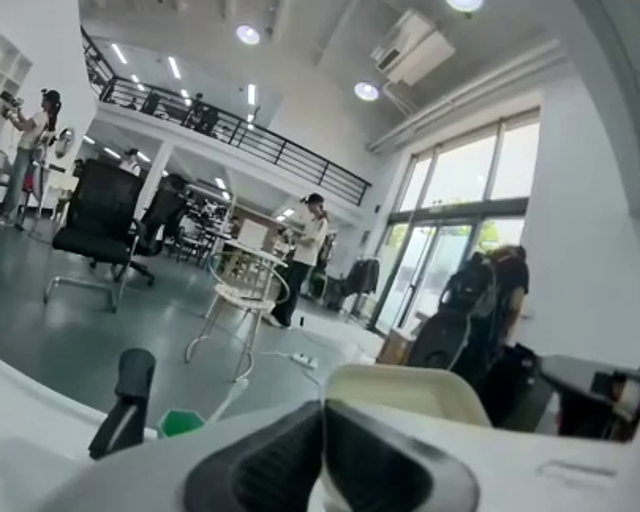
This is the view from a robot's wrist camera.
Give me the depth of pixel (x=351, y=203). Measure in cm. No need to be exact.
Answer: 615 cm.
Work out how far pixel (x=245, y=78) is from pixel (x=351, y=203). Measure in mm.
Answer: 4193 mm.
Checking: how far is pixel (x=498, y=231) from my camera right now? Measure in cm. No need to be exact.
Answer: 292 cm.
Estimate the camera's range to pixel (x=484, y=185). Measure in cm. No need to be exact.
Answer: 340 cm.
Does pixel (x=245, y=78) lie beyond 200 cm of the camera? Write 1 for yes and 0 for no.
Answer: 1
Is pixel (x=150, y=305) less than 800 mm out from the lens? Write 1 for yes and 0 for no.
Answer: 0
